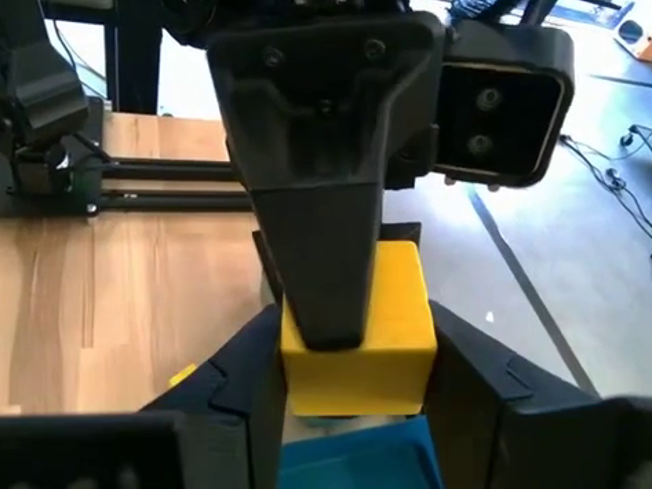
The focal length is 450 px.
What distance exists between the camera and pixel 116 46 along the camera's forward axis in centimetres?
71.6

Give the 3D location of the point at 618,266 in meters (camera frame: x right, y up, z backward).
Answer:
(1.489, -0.113, -2.344)

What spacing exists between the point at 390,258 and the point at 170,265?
446 millimetres

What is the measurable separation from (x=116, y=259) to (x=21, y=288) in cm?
9.5

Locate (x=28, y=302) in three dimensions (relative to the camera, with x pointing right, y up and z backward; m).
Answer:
(-0.296, -0.058, -0.427)

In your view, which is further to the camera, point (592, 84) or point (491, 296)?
point (592, 84)

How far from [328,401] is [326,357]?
1.7 centimetres

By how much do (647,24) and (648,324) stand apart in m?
3.748

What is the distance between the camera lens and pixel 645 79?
13.960 ft

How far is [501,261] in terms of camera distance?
2.070 meters

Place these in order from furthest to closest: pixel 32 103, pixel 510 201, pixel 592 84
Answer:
1. pixel 592 84
2. pixel 510 201
3. pixel 32 103

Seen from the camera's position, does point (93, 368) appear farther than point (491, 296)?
No

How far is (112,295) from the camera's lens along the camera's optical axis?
0.461 meters

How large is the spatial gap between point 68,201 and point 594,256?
2480mm

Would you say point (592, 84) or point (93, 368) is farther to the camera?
point (592, 84)

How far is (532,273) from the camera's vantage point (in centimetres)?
208.8

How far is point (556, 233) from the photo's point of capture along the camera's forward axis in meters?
2.356

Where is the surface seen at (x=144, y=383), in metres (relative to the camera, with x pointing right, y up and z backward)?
(-0.175, -0.133, -0.418)

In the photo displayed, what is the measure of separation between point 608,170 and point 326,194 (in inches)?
137.52

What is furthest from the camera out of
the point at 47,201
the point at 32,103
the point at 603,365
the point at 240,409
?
the point at 603,365

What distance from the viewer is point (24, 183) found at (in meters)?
0.458

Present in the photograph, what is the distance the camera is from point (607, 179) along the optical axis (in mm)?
2917

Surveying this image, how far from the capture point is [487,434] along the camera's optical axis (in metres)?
0.065
